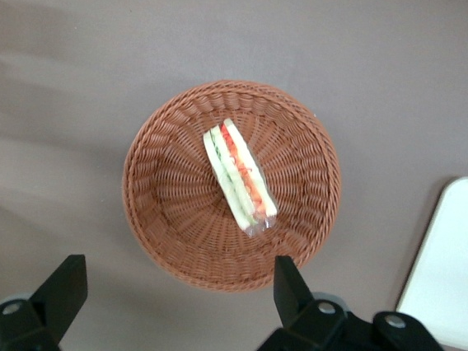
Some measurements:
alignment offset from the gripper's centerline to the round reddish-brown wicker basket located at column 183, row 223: Left: 21 millimetres and down: 100 millimetres.
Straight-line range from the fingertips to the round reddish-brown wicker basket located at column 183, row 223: 326 millimetres.
